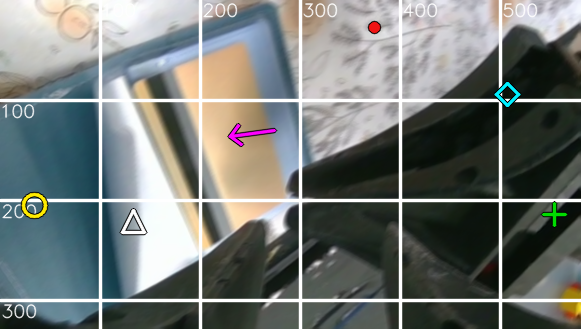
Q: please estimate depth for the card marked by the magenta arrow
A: 220 millimeters
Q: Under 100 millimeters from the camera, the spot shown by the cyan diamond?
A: nope
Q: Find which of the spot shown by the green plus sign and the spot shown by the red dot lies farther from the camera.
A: the spot shown by the red dot
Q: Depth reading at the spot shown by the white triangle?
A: 185 millimeters
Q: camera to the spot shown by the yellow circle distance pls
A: 166 millimeters
